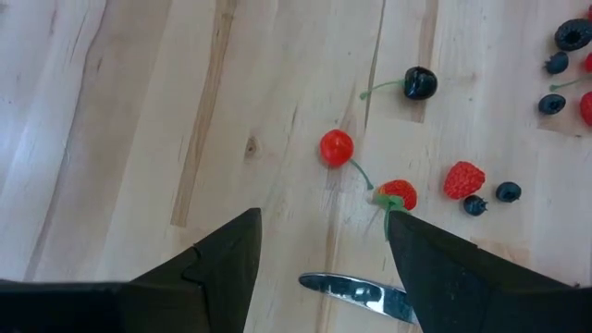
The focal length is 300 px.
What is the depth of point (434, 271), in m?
0.08
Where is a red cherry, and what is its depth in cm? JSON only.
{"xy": [337, 147], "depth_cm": 21.0}
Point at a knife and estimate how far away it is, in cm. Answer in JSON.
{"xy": [356, 291], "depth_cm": 21.0}
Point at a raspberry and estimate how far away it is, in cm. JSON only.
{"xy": [463, 180], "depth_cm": 20.8}
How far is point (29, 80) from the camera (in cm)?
23.7
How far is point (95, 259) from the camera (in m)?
0.21
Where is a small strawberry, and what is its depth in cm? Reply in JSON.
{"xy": [399, 191], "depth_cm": 20.9}
